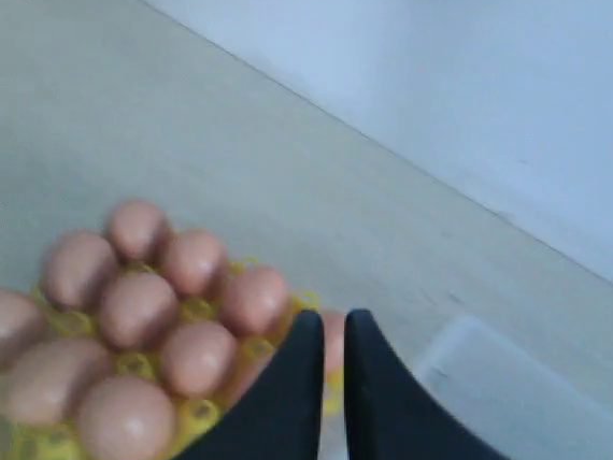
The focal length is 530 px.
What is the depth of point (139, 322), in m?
0.30
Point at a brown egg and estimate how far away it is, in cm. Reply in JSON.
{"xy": [51, 377], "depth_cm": 26.2}
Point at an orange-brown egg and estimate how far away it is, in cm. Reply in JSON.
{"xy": [137, 313], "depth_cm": 29.6}
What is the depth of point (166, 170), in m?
0.48
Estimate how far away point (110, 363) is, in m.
0.29
